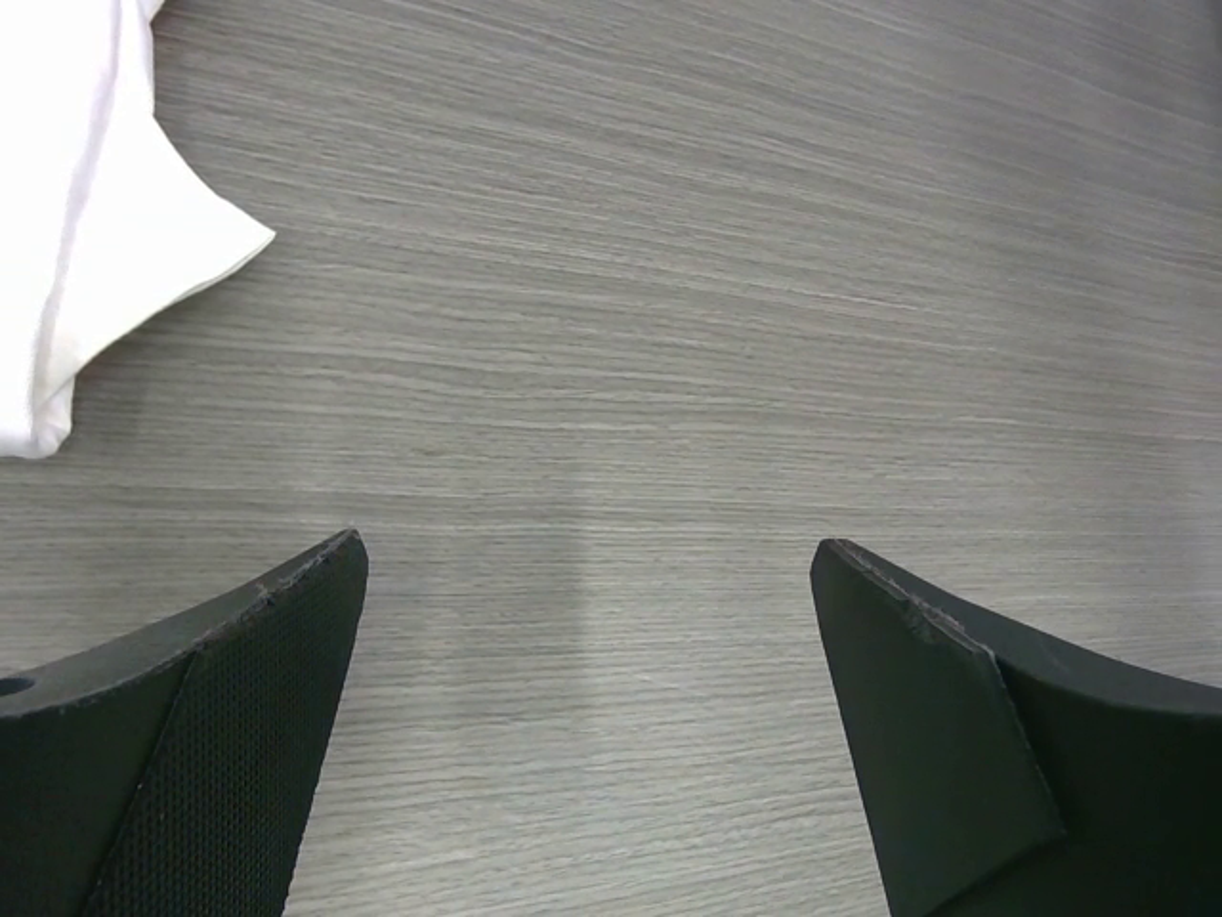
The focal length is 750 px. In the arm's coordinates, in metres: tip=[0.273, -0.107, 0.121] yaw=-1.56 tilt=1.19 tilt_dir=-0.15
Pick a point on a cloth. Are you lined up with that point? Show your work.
Cloth: at (111, 230)
Going straight down, the gripper lands at: (478, 602)
Offset right in the image ≈ -0.111 m
Offset up in the image ≈ 0.089 m
Image right, in the arm's axes = (cos(yaw), sin(yaw)) = (cos(-1.56), sin(-1.56)) = (0.011, -1.000)
Image up, in the arm's axes = (-sin(yaw), cos(yaw)) = (1.000, 0.011)
Move = offset right × image right + offset up × image up = -0.111 × (0.011, -1.000) + 0.089 × (1.000, 0.011) = (0.088, 0.112) m
Target = tip + move = (0.273, -0.107) + (0.088, 0.112) = (0.361, 0.005) m
Distance to move = √(0.088² + 0.112²) = 0.142 m
Lined up (within 0.02 m)? 0.142 ≥ 0.02, so no
